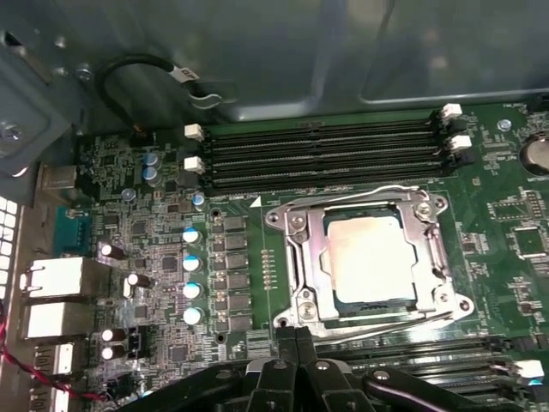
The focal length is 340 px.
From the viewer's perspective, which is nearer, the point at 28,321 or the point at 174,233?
the point at 28,321

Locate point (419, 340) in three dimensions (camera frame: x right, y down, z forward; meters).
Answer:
(0.073, 0.065, 0.168)

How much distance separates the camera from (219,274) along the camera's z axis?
17.9 centimetres

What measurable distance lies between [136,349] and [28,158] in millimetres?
100

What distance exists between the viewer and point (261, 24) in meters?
0.15

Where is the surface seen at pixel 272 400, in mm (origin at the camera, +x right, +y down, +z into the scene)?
(0, 49, 87)

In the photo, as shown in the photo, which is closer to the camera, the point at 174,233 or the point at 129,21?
the point at 129,21

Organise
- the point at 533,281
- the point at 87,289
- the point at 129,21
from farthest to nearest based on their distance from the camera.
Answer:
the point at 533,281 > the point at 87,289 > the point at 129,21

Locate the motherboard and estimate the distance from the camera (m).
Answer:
(129, 231), 0.188 m

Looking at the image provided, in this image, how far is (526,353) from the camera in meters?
0.17

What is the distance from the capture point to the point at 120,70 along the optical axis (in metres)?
0.16

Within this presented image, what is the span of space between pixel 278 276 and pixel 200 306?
43 mm

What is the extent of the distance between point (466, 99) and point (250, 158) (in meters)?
0.14

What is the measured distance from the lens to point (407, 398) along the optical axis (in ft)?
0.32

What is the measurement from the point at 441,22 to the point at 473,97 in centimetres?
7.4

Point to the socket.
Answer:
[368,258]

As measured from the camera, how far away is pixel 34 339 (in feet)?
0.48

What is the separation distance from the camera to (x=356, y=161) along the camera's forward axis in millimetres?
196

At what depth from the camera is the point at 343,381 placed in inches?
3.95
